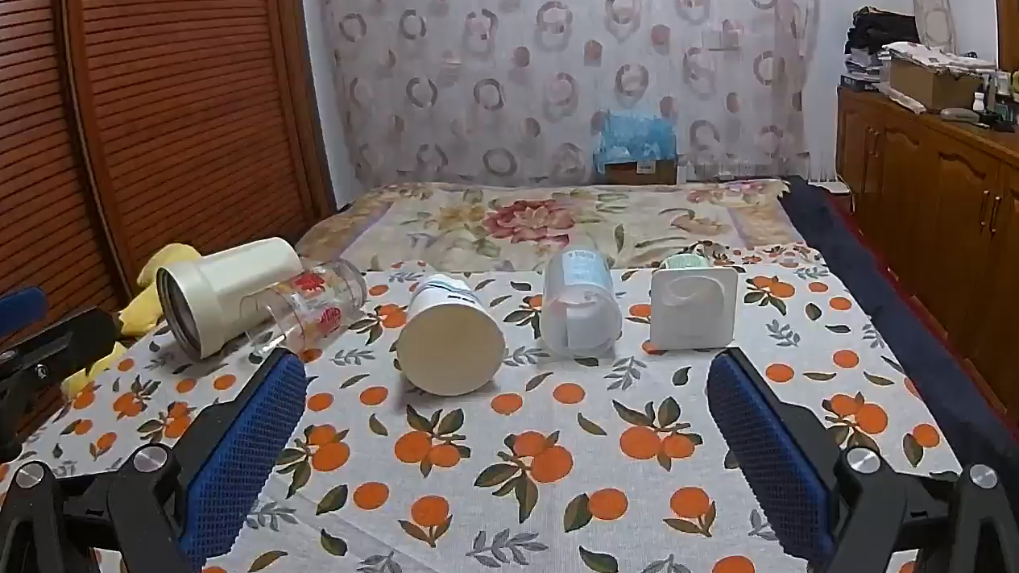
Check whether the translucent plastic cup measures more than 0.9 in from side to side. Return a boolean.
true

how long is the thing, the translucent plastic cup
3.4 in

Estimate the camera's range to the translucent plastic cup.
13.6 in

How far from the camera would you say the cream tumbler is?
14.7 in

